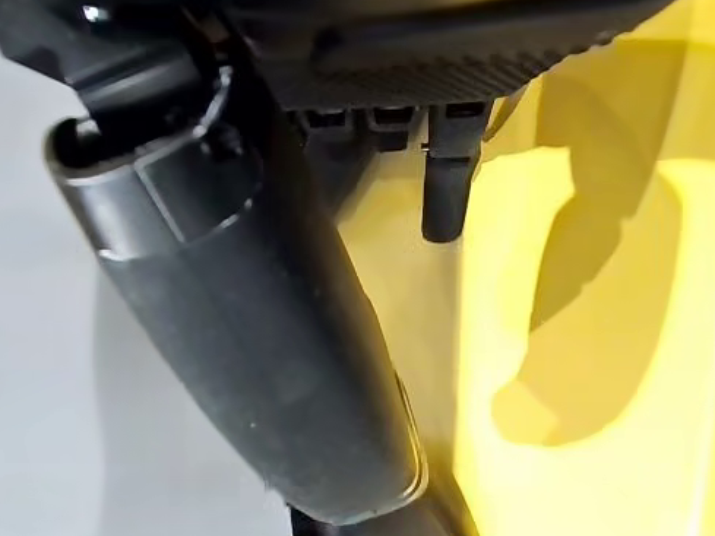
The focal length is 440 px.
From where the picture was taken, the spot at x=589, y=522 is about 11.0 cm away.
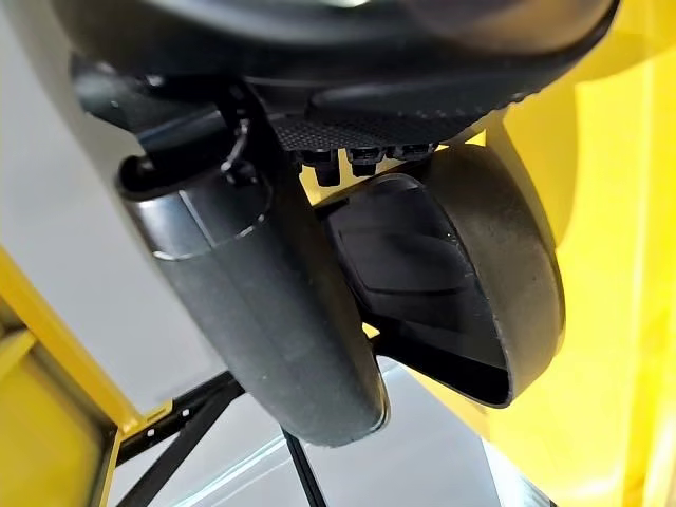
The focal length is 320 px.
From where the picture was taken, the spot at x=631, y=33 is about 7.7 cm away.
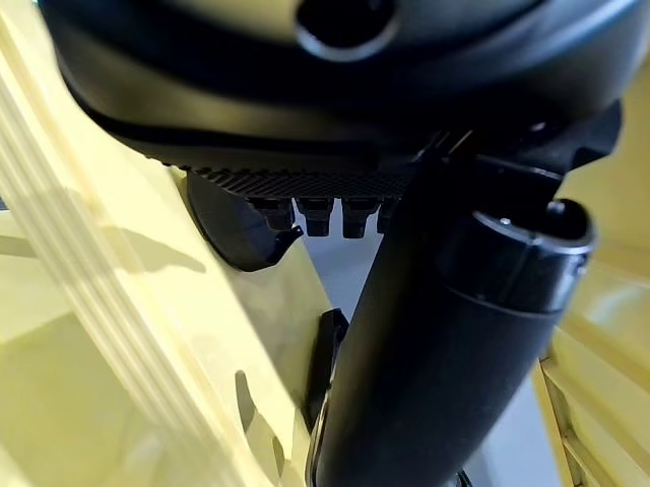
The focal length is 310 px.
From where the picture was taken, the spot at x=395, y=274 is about 5.9 cm away.
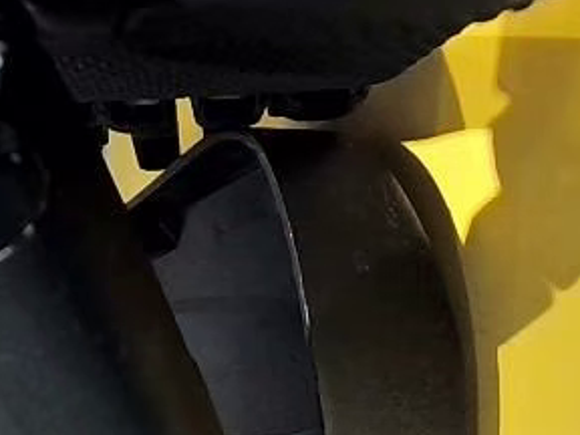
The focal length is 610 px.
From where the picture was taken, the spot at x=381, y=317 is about 12.8 cm away.
